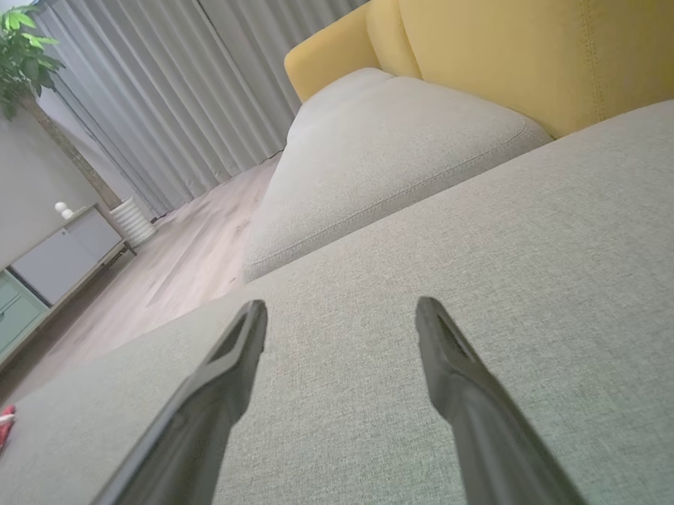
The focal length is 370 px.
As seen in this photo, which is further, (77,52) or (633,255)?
(77,52)

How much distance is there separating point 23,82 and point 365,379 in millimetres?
3790

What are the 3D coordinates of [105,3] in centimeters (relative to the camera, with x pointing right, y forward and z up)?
(-193.5, 314.9, 208.4)

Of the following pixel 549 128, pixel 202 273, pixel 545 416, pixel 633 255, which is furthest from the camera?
pixel 202 273

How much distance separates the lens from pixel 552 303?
21.0 cm

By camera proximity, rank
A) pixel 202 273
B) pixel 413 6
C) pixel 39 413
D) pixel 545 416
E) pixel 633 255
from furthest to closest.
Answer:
pixel 202 273, pixel 413 6, pixel 39 413, pixel 633 255, pixel 545 416

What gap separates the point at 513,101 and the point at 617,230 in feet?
1.783

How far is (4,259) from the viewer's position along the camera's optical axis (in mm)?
2304

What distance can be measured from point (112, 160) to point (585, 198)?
13.957 feet

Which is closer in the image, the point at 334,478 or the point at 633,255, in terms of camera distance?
the point at 334,478

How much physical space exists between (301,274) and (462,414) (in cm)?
33.1

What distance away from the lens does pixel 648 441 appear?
13.7 cm

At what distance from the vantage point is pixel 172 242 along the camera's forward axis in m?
2.732

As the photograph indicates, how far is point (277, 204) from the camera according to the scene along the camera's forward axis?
75.8 cm

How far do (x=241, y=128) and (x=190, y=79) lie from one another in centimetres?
58.4

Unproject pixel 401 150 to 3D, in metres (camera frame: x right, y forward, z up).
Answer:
(0.110, 0.642, 0.173)

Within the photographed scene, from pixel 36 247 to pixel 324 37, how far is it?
7.541ft

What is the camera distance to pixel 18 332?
1917 millimetres

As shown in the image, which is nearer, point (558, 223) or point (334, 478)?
point (334, 478)

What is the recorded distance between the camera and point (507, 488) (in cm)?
5.7

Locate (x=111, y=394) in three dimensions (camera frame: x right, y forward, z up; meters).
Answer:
(-0.237, 0.374, -0.149)

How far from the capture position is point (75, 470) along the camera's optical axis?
0.290m

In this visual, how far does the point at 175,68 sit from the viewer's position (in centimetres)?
339.3
